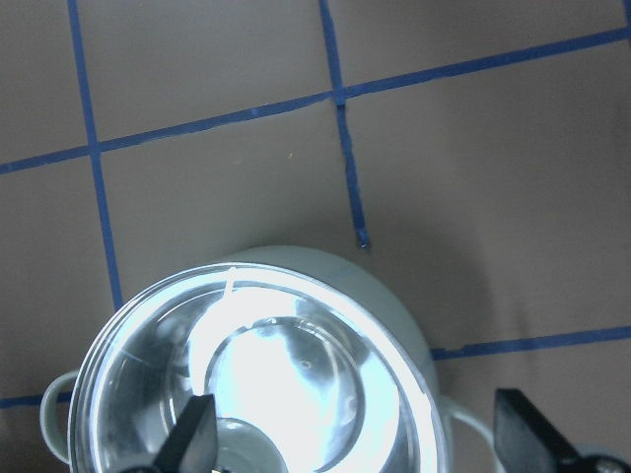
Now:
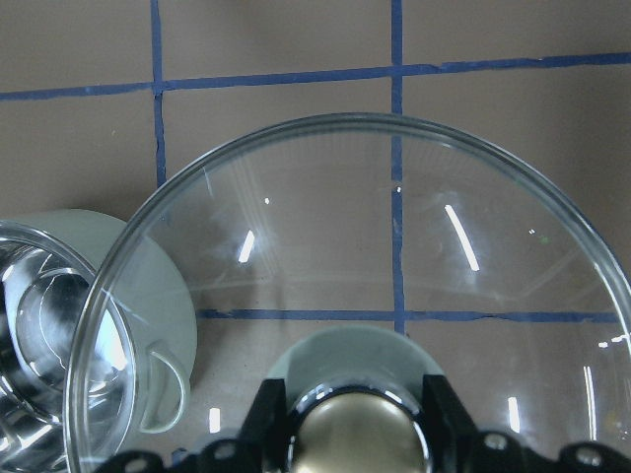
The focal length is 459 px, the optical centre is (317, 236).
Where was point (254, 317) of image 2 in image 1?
[495, 352]
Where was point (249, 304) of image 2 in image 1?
[487, 337]
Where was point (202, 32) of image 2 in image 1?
[386, 25]
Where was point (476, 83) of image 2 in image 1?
out of view
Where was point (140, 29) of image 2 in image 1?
[310, 34]
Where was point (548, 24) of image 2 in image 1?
out of view
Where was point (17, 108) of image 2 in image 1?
[171, 146]
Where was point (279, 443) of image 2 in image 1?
on the gripper
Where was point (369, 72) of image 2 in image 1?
[601, 38]
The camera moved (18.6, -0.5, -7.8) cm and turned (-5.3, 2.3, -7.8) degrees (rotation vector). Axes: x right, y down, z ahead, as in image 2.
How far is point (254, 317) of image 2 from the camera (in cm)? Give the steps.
Same point in image 1: (495, 352)
Lens distortion: small
Corrected for the turn = (495, 352) rotated by (5.3, -2.3, 7.8) degrees = (457, 327)
Disparity in x = 457 - 254 = 203 px
Pixels from centre = 457 - 317 = 140 px
Depth = (focal length · move right - pixels from centre · move ahead) / disparity = (459 · 18.6 - 140 · (-7.8)) / 203 = (8537.4 - (-1092)) / 203 = 9629.4 / 203 = 47.4 cm
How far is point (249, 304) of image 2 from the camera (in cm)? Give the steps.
Same point in image 1: (487, 337)
Lens distortion: small
Corrected for the turn = (487, 337) rotated by (5.3, -2.3, 7.8) degrees = (452, 312)
Disparity in x = 452 - 249 = 203 px
Pixels from centre = 452 - 317 = 135 px
Depth = (focal length · move right - pixels from centre · move ahead) / disparity = (459 · 18.6 - 135 · (-7.8)) / 203 = (8537.4 - (-1053)) / 203 = 9590.4 / 203 = 47.2 cm
